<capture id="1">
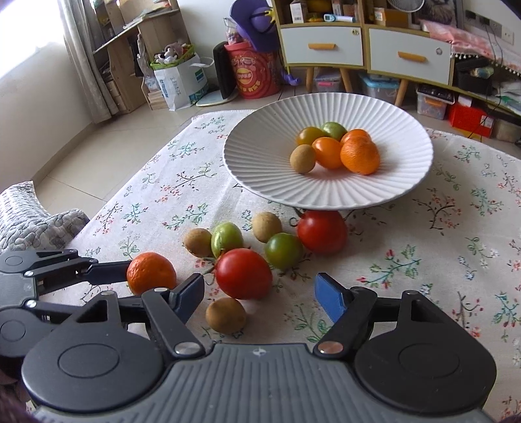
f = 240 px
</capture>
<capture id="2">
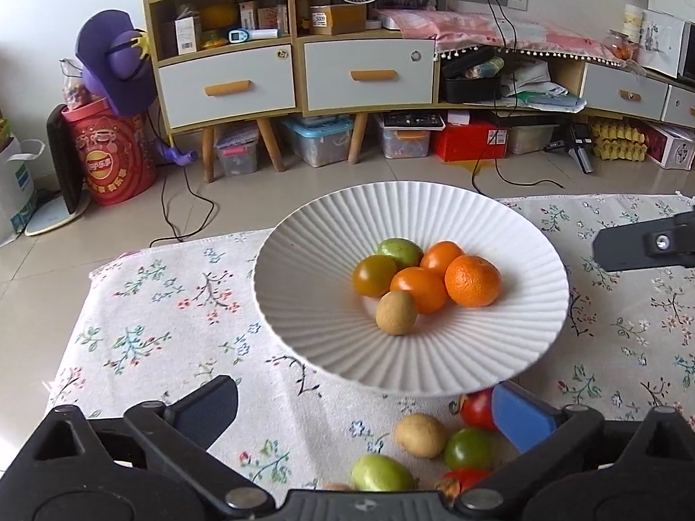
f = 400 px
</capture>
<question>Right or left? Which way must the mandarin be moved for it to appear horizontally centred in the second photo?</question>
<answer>left</answer>
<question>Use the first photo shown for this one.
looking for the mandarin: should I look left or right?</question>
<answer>left</answer>
